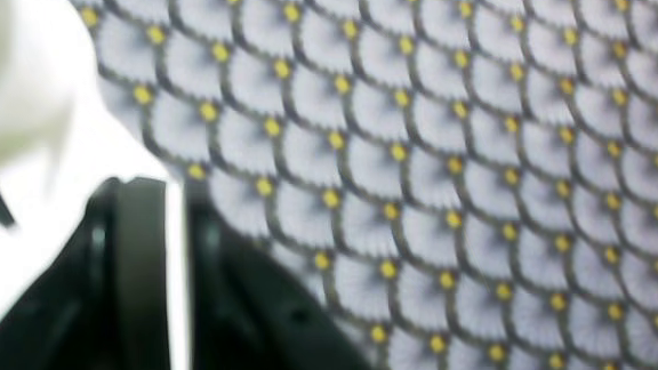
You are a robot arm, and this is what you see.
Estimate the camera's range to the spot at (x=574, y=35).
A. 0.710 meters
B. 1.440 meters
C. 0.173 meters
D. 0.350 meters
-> D
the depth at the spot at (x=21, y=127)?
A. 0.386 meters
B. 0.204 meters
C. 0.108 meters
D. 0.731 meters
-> B
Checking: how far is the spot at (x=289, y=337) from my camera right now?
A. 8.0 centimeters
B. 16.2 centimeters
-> A
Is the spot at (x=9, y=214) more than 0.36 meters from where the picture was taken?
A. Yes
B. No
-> B
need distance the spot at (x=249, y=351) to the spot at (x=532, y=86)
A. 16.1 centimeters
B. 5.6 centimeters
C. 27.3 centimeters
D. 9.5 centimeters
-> C
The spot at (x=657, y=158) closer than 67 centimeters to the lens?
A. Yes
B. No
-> A
